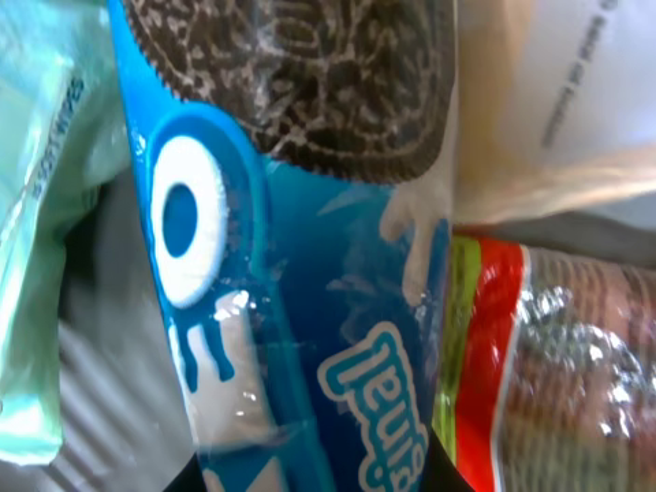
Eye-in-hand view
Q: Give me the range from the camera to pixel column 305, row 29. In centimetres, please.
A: ~5.6 cm
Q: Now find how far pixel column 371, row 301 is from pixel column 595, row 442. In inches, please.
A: ~3.8 in
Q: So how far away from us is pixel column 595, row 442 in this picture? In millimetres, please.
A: ~119 mm
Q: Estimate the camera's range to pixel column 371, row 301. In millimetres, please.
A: ~63 mm
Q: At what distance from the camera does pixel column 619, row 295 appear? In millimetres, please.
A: ~114 mm
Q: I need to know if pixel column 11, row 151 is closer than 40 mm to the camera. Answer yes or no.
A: No
